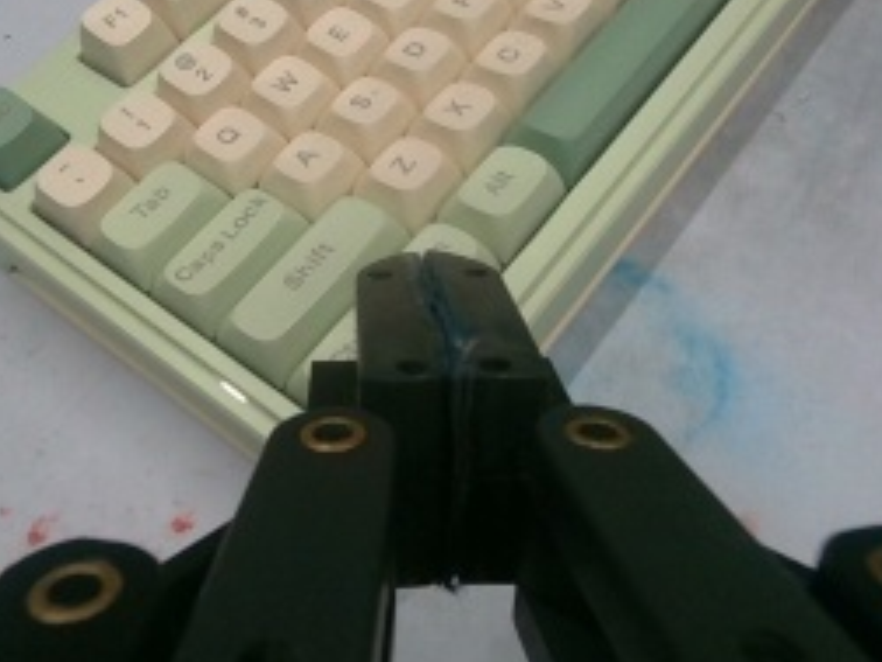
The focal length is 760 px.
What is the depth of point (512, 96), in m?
0.16
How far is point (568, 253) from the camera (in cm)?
15.3
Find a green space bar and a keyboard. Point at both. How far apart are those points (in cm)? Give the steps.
Green space bar: pixel (575, 117), depth ~ 15.8 cm
Keyboard: pixel (302, 113), depth ~ 16.9 cm
Offset in the image plane ~ 5.8 cm
Depth offset = 16.9 - 15.8 = 1.1 cm
Total distance = sqrt(offset in the image plane**2 + depth offset**2) = sqrt(5.8**2 + 1.1**2) = 5.9 cm
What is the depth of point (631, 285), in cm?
16.9
